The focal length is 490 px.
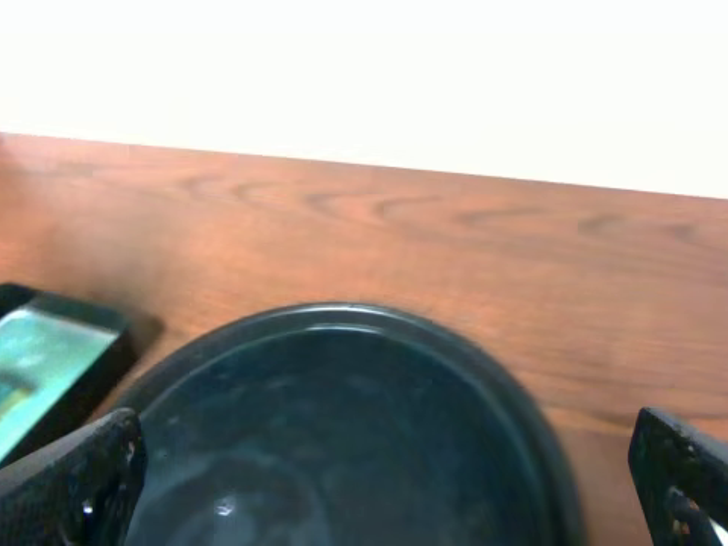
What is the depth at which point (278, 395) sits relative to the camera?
406mm

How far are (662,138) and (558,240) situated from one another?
158 mm

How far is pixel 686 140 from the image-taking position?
0.51m

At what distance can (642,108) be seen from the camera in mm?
502

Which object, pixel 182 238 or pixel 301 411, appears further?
pixel 182 238

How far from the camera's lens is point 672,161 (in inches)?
20.71

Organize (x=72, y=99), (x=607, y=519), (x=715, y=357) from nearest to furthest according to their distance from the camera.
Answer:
(x=607, y=519) → (x=715, y=357) → (x=72, y=99)

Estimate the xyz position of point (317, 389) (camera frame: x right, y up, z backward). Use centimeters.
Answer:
(-3.8, -9.5, -40.5)

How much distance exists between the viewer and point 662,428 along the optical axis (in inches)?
3.32

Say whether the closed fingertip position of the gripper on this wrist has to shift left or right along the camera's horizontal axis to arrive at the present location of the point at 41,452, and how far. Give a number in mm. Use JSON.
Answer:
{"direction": "left", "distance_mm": 52}

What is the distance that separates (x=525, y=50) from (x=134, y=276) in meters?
0.49

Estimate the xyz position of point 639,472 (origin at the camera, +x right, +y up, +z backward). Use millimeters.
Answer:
(53, -38, -92)

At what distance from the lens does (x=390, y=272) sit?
20.03 inches

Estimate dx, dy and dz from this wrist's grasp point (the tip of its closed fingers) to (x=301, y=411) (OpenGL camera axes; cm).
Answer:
(-5.2, -7.5, -29.7)

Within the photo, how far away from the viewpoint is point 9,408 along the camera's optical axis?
0.43 m

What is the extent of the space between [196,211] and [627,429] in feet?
1.74

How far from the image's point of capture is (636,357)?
39.6 centimetres

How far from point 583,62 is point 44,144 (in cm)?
83.9

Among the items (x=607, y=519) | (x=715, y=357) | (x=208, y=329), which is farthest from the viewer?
(x=208, y=329)

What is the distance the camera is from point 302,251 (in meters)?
0.55

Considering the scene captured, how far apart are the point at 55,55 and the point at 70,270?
0.40 metres

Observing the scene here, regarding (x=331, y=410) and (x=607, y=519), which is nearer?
(x=607, y=519)

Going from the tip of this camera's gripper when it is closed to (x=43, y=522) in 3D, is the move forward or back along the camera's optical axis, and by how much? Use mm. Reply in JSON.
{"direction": "back", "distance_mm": 24}

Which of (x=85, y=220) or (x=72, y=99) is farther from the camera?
(x=72, y=99)

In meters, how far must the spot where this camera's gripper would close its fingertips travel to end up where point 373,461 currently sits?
0.28

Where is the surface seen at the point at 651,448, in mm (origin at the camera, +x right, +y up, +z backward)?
(52, -32, -87)

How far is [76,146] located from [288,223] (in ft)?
1.55
